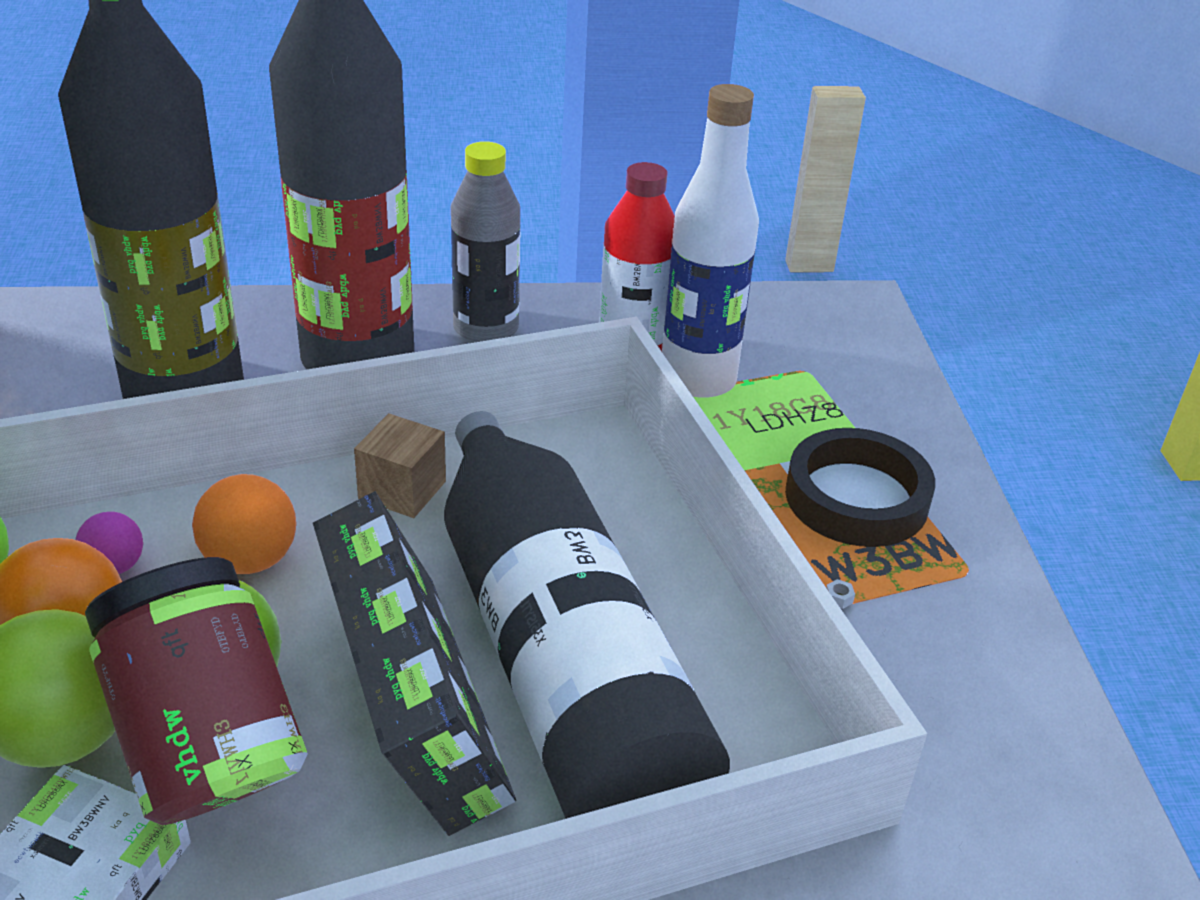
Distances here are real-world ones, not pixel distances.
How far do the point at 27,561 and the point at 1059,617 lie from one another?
24.42 inches

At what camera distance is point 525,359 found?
941 mm

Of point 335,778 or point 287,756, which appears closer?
point 287,756

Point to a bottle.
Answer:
(485,247)

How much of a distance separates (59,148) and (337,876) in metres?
2.797

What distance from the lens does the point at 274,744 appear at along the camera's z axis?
24.71 inches

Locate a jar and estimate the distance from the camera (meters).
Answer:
(192, 689), 0.618 meters

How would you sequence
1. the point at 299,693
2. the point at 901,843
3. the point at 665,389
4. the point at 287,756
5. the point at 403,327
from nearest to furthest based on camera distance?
the point at 287,756
the point at 901,843
the point at 299,693
the point at 665,389
the point at 403,327

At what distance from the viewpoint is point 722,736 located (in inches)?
29.87

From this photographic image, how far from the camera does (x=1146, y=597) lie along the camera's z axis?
6.848ft

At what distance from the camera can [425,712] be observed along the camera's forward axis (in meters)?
0.646

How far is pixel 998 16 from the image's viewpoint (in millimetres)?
3522

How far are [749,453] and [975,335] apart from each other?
181.7 centimetres

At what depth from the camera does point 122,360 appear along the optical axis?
0.942m

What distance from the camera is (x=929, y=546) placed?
2.941 ft

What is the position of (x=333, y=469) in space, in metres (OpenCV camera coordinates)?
(-0.184, 0.013, 0.925)

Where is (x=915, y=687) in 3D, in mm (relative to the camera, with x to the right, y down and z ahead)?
(188, 142, 799)

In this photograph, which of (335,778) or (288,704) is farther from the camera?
(335,778)

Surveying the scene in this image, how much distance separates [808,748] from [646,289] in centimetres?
39.1
